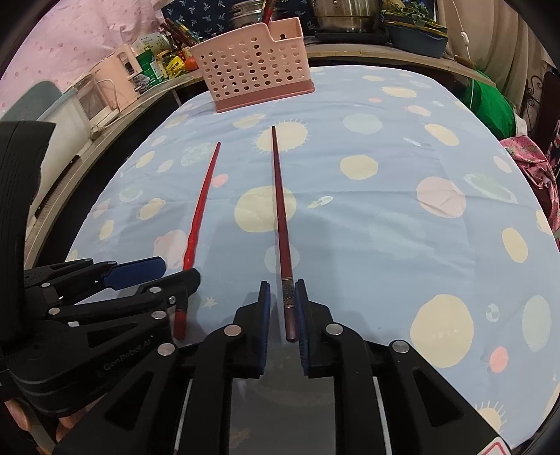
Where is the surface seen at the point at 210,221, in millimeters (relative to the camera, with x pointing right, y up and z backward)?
(-61, 12, -182)

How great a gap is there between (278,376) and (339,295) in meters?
0.06

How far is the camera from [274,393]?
0.10 meters

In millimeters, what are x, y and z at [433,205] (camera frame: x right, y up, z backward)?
(119, 23, -138)

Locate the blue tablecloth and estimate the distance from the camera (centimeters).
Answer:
(367, 224), 14.4 centimeters

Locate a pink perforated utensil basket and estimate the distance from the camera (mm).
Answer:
(253, 65), 264 mm

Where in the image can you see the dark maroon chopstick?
(281,227)

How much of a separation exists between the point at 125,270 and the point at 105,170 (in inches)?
23.70

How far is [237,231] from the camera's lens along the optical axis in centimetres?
16.8

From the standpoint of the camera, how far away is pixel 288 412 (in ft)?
0.29

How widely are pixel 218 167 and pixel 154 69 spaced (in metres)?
0.81

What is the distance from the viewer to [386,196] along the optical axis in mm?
153

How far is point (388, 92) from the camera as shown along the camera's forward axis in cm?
26.3

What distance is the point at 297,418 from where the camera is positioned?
8.7 cm

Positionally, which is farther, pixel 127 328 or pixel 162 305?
pixel 162 305

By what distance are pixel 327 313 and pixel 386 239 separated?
0.246 ft

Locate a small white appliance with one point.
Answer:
[92, 100]

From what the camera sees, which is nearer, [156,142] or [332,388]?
[332,388]

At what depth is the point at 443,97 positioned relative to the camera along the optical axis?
0.24 m

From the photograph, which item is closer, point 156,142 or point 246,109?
point 246,109

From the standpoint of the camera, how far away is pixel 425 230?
0.13m
